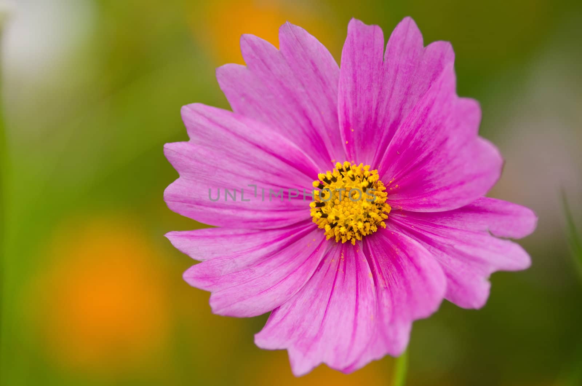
Query: Estimate the distance that separates the pink petal at (237, 169) and the flower disc florets at (349, 202). Roughly is fine. Spell it out.
Result: Two centimetres.
Query: Is the pink petal at (237, 169) small enough across to fit a 1 centimetre opening? True or false?
Result: False.
Query: Can you tell how far the flower disc florets at (349, 202) is from the camera? Roughly is fine. Spell it out.
Result: Thirteen centimetres.
Query: Could you estimate how far the pink petal at (237, 169) is from the camera? Roughly is fine. Spell it out.
Result: Twelve centimetres.
